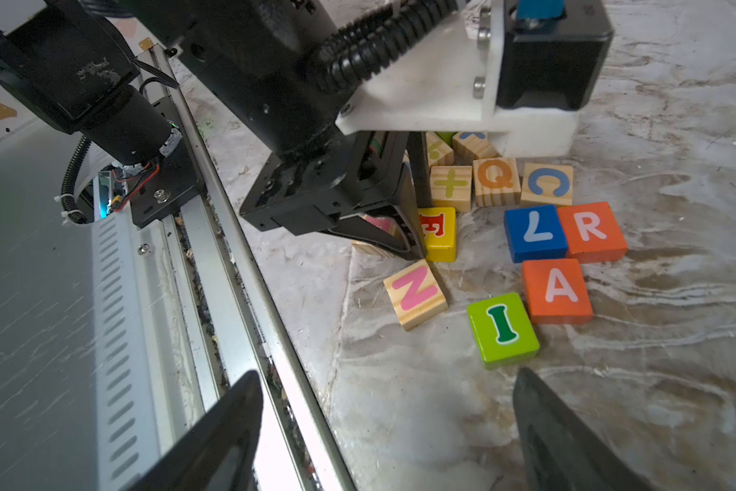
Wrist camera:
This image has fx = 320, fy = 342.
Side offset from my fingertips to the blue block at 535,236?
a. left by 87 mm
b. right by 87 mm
b
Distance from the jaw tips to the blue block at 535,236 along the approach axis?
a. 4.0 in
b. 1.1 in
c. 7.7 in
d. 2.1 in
a
